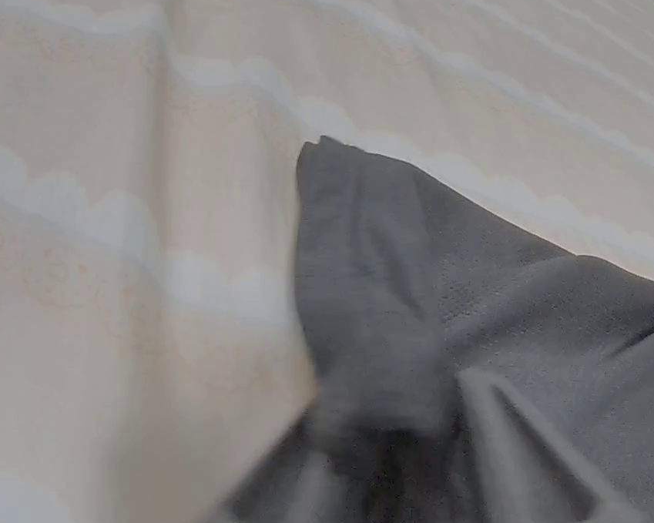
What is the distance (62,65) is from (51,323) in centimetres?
9.5

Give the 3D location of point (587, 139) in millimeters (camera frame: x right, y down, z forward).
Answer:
(146, -65, 187)

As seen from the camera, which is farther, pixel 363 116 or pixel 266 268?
pixel 363 116

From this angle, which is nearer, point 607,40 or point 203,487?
point 203,487

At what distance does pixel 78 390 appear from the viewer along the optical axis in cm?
9.5

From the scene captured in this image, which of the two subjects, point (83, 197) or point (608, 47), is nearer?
point (83, 197)

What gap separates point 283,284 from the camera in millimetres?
122

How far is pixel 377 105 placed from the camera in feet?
0.52

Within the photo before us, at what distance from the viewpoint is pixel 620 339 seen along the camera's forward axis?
129 millimetres

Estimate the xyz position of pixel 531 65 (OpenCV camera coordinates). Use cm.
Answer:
(12.4, -11.8, 20.3)

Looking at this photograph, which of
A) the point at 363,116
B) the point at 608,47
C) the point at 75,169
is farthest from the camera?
the point at 608,47

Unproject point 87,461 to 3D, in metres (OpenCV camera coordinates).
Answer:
(-0.059, 0.050, 0.090)

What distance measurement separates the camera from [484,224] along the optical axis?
0.14 m

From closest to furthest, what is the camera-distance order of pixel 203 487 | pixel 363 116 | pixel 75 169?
pixel 203 487
pixel 75 169
pixel 363 116

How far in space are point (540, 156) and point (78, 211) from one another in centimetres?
19.0

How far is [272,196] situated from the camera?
0.13m

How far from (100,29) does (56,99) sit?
0.04m

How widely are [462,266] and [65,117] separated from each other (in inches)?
5.60

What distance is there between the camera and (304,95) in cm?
15.0

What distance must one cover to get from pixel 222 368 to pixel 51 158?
0.273 ft

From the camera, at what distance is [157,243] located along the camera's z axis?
0.374 feet

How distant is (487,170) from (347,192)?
0.07 meters

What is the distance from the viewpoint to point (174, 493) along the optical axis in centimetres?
9.3
